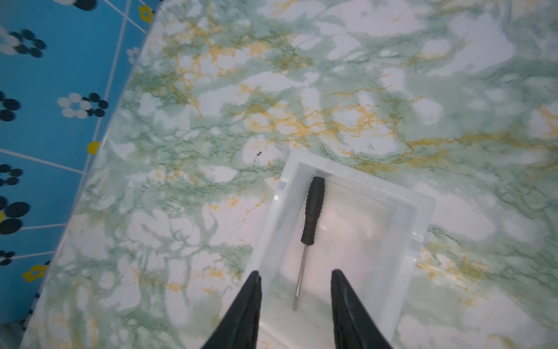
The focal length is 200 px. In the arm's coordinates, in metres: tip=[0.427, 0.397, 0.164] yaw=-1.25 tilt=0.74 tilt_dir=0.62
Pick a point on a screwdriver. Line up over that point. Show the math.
Screwdriver: pixel (313, 211)
Spot straight below the gripper: (318, 243)
Gap right in the image ≈ -0.004 m
Gap up in the image ≈ 0.034 m
Image right, in the arm's axes = (cos(yaw), sin(yaw)) = (cos(-1.25), sin(-1.25)) = (0.315, -0.949)
Image up, in the arm's axes = (-sin(yaw), cos(yaw)) = (0.949, 0.315)
Move = gap right × image right + gap up × image up = -0.004 × (0.315, -0.949) + 0.034 × (0.949, 0.315) = (0.031, 0.015) m
New position = tip + move = (0.427, 0.397) + (0.031, 0.015) = (0.458, 0.412) m
Distance to move = √(0.031² + 0.015²) = 0.034 m
Already lined up (within 0.02 m)? 0.034 ≥ 0.02, so no
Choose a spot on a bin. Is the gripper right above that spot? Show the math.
Bin: pixel (421, 217)
Spot straight below the gripper: (318, 243)
Gap right in the image ≈ 0.084 m
Gap up in the image ≈ 0.027 m
Image right, in the arm's axes = (cos(yaw), sin(yaw)) = (cos(-1.25), sin(-1.25)) = (0.315, -0.949)
Image up, in the arm's axes = (-sin(yaw), cos(yaw)) = (0.949, 0.315)
Move = gap right × image right + gap up × image up = 0.084 × (0.315, -0.949) + 0.027 × (0.949, 0.315) = (0.052, -0.071) m
New position = tip + move = (0.427, 0.397) + (0.052, -0.071) = (0.479, 0.326) m
Distance to move = √(0.052² + (-0.071)²) = 0.088 m
Lined up (within 0.02 m)? 0.088 ≥ 0.02, so no
